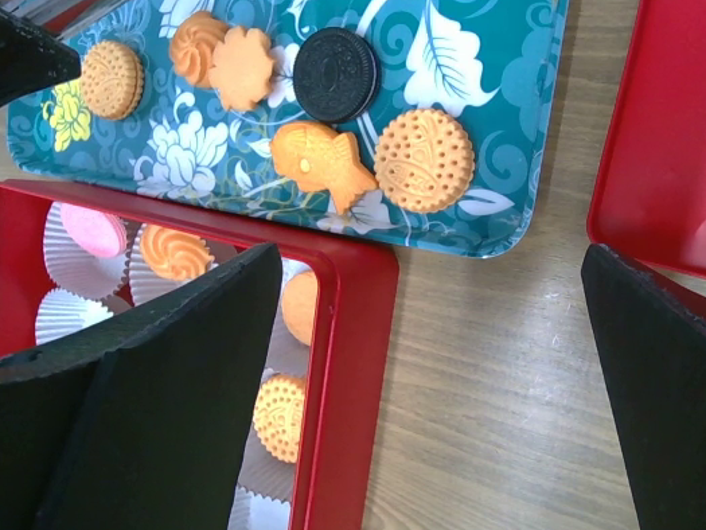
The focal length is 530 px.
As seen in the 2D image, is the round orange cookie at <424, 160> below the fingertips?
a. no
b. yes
a
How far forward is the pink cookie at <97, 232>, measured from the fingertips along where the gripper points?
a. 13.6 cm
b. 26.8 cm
a
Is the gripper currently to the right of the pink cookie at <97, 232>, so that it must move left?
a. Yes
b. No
a
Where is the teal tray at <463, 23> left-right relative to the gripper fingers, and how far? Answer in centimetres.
Right: 1.7 cm
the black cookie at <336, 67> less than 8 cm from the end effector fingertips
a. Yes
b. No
b
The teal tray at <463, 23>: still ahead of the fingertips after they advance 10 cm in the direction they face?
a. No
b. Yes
b
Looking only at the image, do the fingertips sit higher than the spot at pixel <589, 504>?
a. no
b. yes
b
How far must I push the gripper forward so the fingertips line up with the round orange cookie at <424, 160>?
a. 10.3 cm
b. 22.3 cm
a
